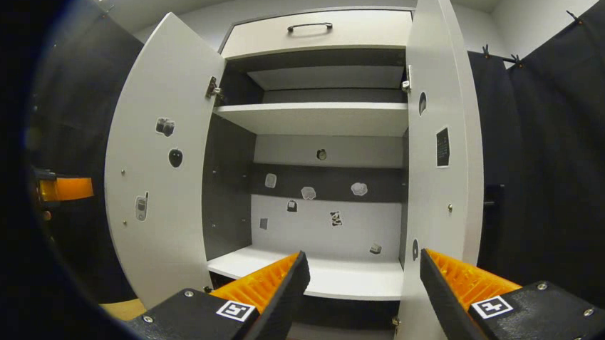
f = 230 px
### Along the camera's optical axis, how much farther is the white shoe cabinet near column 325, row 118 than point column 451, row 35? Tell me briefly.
That's about 36.2 centimeters.

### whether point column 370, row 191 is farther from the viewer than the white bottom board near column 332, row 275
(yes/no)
yes

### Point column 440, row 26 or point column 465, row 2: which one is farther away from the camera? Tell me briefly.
Point column 465, row 2 is further away.

